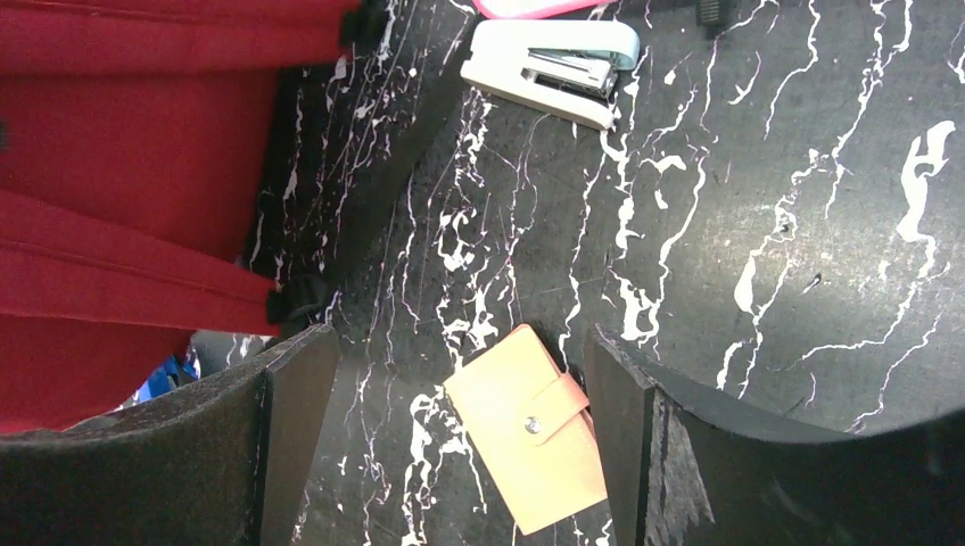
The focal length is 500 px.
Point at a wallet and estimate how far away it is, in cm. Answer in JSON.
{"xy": [520, 403], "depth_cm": 29.6}
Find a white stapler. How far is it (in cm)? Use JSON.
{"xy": [541, 57], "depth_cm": 28.8}
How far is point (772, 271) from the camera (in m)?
0.245
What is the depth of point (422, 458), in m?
0.356
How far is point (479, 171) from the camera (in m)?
0.337
